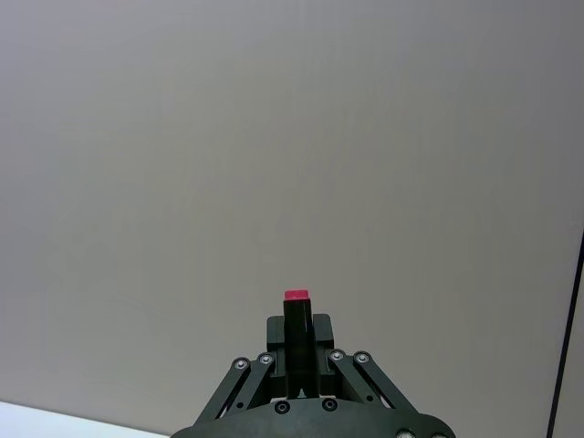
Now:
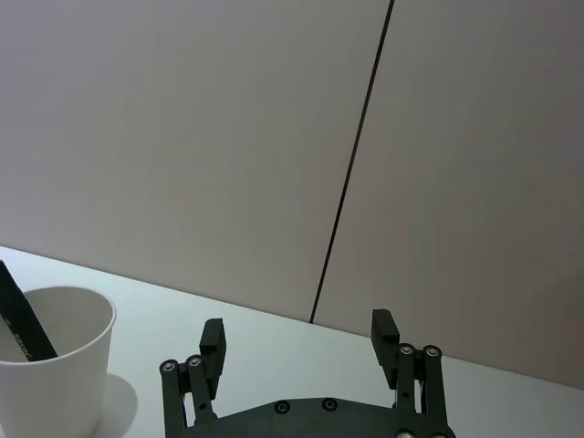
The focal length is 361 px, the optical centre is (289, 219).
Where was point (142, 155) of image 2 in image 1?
[266, 306]
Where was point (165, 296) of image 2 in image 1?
out of view
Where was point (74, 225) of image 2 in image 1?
[181, 397]
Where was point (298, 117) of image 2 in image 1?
[483, 237]
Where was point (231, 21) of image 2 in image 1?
[377, 132]
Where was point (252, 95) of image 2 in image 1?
[413, 217]
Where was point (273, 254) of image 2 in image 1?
[458, 421]
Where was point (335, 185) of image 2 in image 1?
[549, 321]
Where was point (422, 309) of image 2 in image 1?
out of view
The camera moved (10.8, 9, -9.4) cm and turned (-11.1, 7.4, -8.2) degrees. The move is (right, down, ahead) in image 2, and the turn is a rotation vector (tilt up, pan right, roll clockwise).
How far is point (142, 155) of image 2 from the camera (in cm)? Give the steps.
Same point in image 1: (266, 306)
Lens distortion: small
Corrected for the turn = (266, 306) rotated by (11.1, -7.4, 8.2) degrees = (213, 228)
Shift in y = 228 - 155 = 73 px
Pixels from centre = 228 - 219 = 9 px
Depth = (focal length × move down - pixels from centre × move ahead) / shift = (361 × 9 - 9 × (-9.4)) / 73 = (3249 - (-84.6)) / 73 = 3333.6 / 73 = 45.7 cm
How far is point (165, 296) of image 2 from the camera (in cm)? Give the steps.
Same point in image 1: out of view, so can't triangulate
Depth by eye ≈ 49.8 cm
